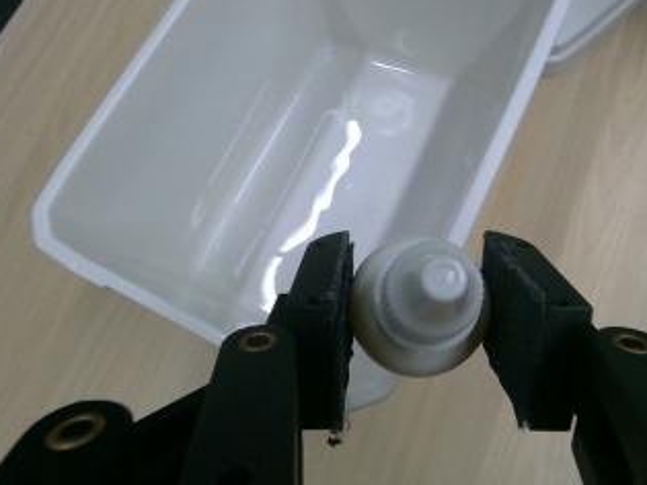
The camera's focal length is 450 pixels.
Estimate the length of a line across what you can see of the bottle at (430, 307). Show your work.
Real span ≈ 2.7 cm
Edges: (352, 307), (483, 307)
Apparent span = 483 − 352 = 131 px
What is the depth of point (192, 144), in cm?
27.9
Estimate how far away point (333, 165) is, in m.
0.331
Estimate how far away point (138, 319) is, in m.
0.315
